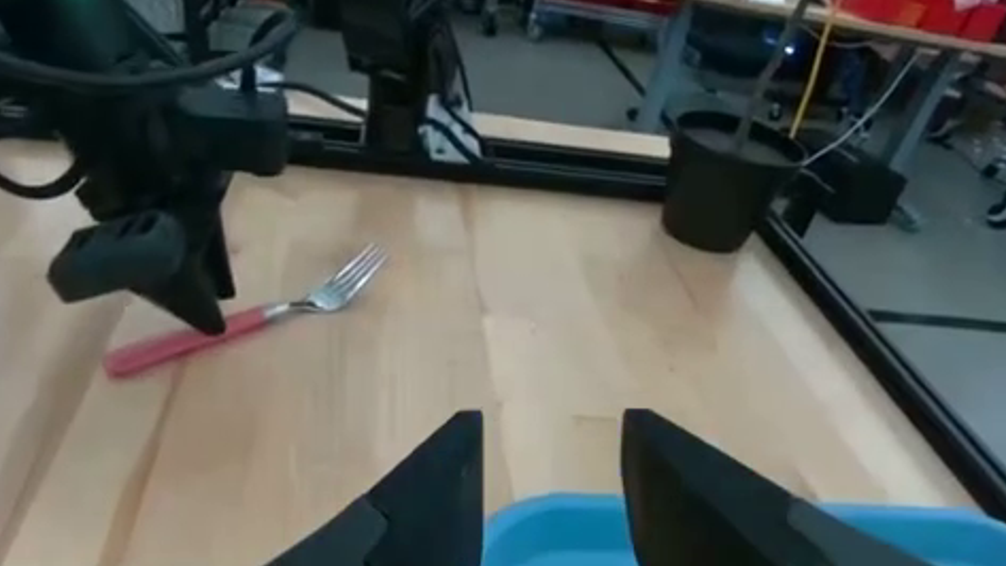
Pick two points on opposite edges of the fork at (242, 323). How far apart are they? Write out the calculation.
True size ~ 19.2 cm
Edge pixels: (113, 377), (378, 268)
Apparent size = sqrt((378 - 113)**2 + (377 - 268)**2) = 287 px
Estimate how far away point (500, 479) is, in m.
0.37
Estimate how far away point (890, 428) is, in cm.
46.6
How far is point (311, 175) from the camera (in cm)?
60.7
